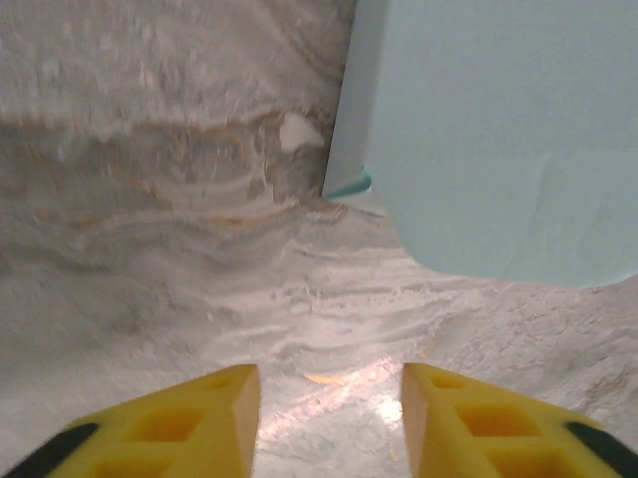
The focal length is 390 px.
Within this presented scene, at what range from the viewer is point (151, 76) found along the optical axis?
153mm

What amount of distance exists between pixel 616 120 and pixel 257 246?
0.13m

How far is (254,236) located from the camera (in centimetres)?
16.8

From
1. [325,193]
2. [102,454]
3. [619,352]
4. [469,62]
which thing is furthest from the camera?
[619,352]

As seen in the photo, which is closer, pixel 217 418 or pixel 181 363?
pixel 217 418

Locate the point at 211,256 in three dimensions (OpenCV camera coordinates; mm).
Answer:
(-46, 7, 159)

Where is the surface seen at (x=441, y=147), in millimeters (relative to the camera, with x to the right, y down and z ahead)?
(39, -31, 131)

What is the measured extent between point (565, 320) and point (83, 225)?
0.28m

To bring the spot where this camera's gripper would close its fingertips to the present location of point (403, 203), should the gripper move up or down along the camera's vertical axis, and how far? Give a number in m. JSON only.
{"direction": "up", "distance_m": 0.048}

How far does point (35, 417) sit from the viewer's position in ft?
0.43

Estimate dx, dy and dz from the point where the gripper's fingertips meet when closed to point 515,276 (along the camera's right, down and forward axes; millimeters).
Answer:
(58, -24, 27)

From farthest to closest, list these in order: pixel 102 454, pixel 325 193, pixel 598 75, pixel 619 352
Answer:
pixel 619 352, pixel 325 193, pixel 598 75, pixel 102 454

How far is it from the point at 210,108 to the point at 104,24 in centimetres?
4.8

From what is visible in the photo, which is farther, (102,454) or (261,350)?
(261,350)

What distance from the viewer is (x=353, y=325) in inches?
7.33

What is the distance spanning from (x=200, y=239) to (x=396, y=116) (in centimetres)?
9.0

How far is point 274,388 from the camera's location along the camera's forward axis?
16.7 cm

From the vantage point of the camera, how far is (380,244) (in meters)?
0.20

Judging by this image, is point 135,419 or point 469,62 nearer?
point 135,419

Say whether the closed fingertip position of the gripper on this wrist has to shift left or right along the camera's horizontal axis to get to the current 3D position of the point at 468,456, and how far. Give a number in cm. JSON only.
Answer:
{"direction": "right", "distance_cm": 1.9}

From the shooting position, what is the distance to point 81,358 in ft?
0.45

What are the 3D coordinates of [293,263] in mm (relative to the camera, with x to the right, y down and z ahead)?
(-13, 11, 175)

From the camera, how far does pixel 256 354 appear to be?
0.17m

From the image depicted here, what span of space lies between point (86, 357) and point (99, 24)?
124mm

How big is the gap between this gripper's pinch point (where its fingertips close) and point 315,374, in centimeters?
8.7

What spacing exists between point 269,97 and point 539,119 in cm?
11.0

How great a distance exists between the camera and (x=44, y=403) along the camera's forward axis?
0.13 metres
